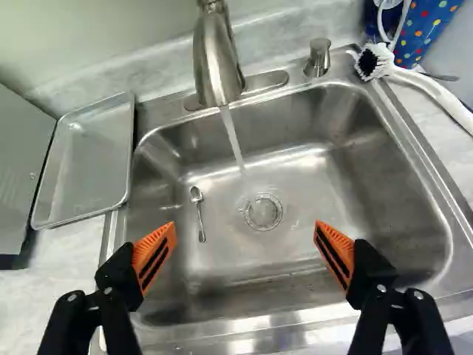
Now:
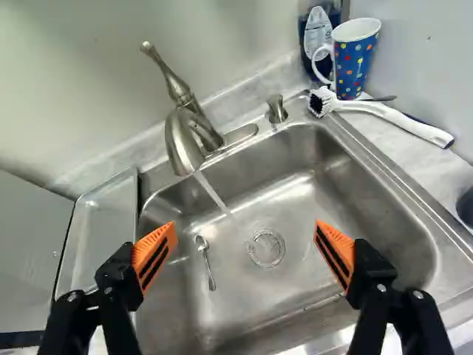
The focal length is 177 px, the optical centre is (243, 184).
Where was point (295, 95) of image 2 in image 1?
[340, 47]
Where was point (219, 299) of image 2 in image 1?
[208, 251]
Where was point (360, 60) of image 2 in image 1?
[437, 21]
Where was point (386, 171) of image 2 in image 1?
[424, 158]
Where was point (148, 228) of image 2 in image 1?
[143, 168]
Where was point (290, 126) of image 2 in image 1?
[329, 84]
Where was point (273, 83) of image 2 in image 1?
[321, 25]
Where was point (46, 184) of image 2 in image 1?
[22, 92]
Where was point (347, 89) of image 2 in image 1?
[406, 55]
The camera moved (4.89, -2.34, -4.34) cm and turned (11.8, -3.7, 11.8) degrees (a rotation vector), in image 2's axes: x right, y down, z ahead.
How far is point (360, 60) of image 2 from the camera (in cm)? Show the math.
Same point in image 1: (437, 21)
Lens distortion: too large to triangulate
Estimated depth ≈ 35.3 cm
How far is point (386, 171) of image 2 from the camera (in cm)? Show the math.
Same point in image 1: (424, 158)
Lens distortion: small
Without the rotation = (424, 158) rotated by (-11.8, 3.7, -11.8) degrees = (437, 155)
Parallax in x = 437 − 386 = 51 px
Pixels from centre = 437 − 243 = 194 px
Depth = (focal length × move right − pixels from centre × move ahead) ÷ parallax = (177 × 4.89 − 194 × (-4.34)) ÷ 51 = (865.53 − (-841.96)) ÷ 51 = 1707.49 ÷ 51 = 33.5 cm
